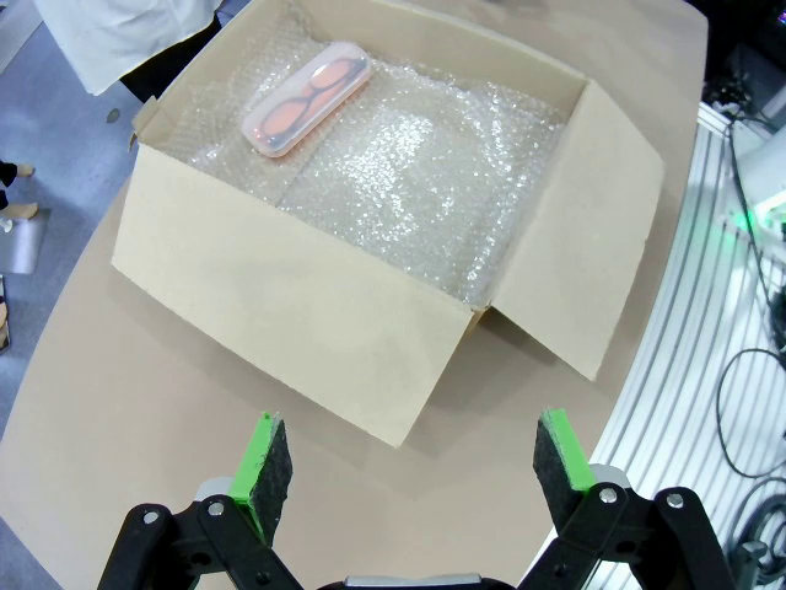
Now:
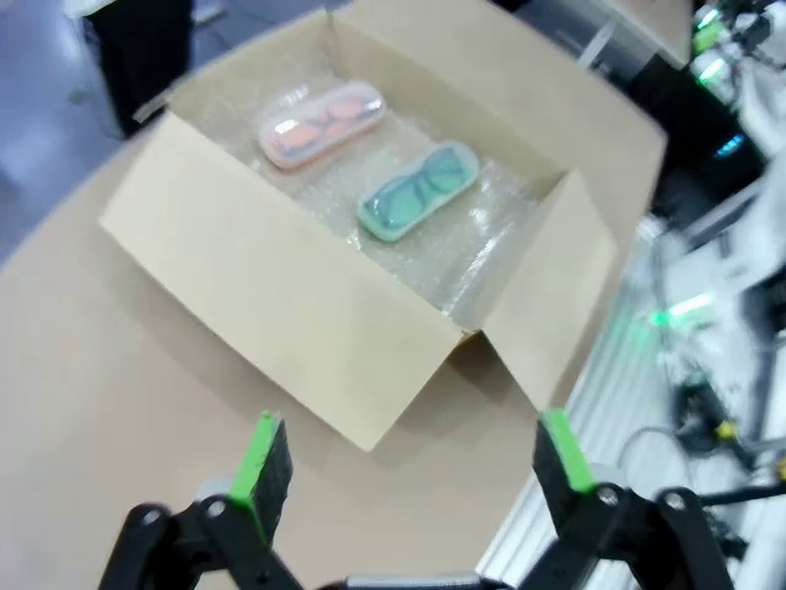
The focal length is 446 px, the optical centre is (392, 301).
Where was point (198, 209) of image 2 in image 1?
[185, 234]
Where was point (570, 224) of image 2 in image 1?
[598, 146]
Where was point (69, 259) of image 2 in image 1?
[100, 303]
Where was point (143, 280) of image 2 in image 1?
[167, 307]
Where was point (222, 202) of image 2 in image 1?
[204, 221]
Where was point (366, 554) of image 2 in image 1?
[419, 544]
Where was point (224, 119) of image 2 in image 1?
[204, 127]
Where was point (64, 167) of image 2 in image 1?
[123, 185]
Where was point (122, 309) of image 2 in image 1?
[154, 338]
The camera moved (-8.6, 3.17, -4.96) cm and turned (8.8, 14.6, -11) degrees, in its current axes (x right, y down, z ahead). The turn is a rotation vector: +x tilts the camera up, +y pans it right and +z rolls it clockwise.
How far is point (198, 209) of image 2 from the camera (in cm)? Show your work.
Match in image 1: (185, 234)
Lens distortion: too large to triangulate
Depth by eye: about 36.1 cm
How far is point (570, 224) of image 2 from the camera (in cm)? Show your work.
Match in image 1: (598, 146)
Lens distortion: too large to triangulate
Depth by eye: about 43.8 cm
